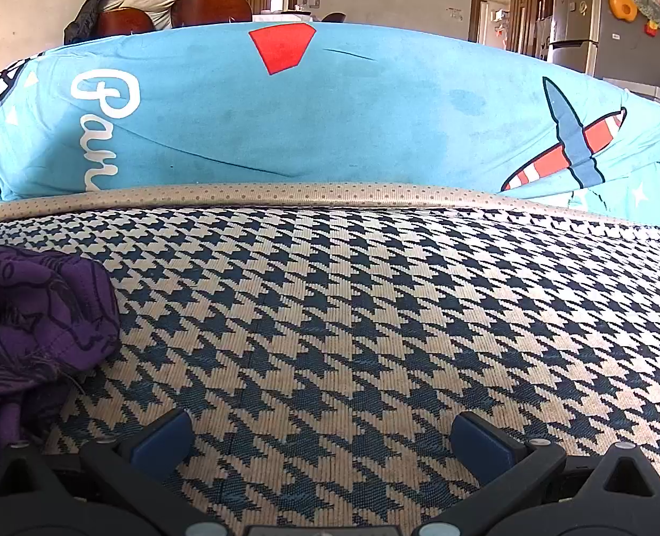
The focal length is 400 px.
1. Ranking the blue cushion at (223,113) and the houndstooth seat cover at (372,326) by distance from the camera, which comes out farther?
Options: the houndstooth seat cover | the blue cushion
the blue cushion
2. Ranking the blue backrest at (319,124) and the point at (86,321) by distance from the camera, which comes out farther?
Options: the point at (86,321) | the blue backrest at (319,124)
the blue backrest at (319,124)
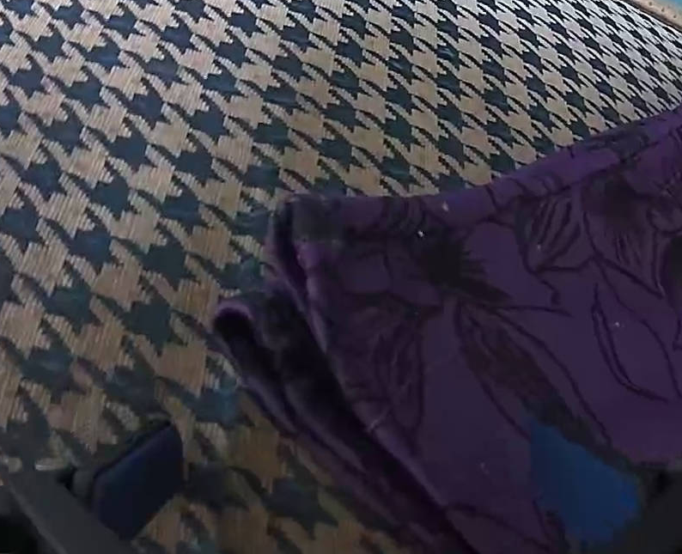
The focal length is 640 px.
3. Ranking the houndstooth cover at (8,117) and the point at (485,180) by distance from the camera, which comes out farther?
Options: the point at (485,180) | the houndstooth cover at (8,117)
the point at (485,180)
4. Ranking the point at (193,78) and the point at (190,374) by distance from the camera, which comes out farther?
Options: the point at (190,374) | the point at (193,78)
the point at (193,78)
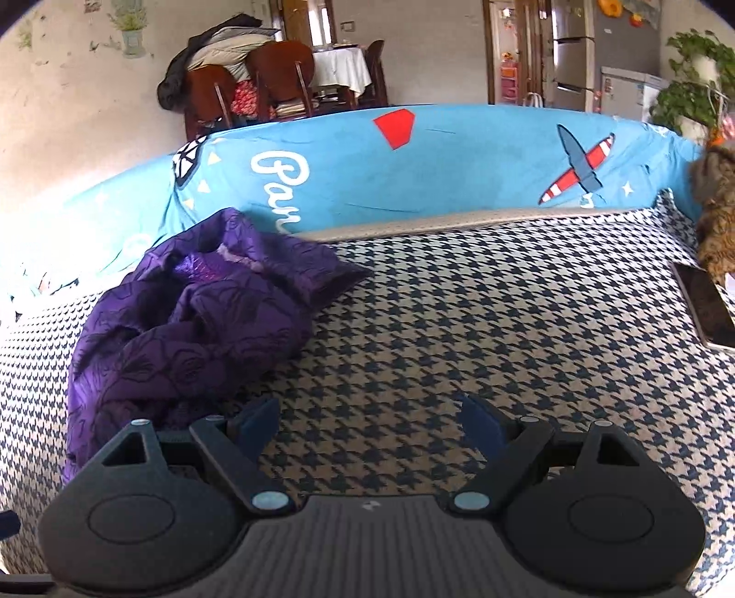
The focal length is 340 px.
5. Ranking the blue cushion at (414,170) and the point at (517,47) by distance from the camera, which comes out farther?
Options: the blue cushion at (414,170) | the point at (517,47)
the point at (517,47)
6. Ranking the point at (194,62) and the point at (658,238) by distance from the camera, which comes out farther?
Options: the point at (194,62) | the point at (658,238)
the point at (194,62)
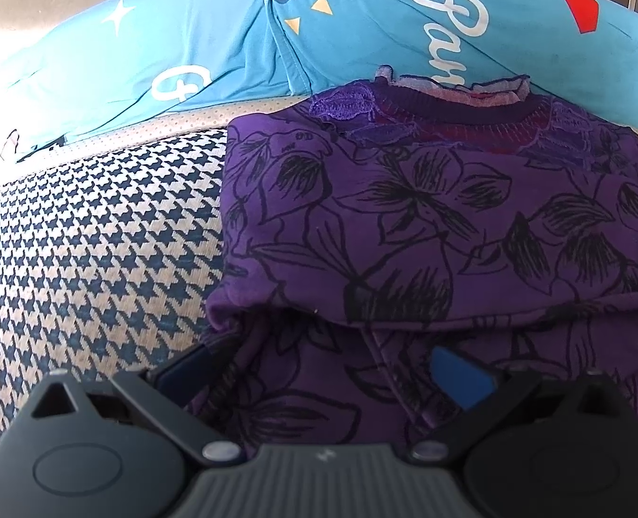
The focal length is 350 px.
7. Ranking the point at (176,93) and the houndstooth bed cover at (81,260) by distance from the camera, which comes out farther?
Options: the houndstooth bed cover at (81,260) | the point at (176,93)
the point at (176,93)
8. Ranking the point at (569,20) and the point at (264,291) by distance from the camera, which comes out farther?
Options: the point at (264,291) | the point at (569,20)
the point at (569,20)
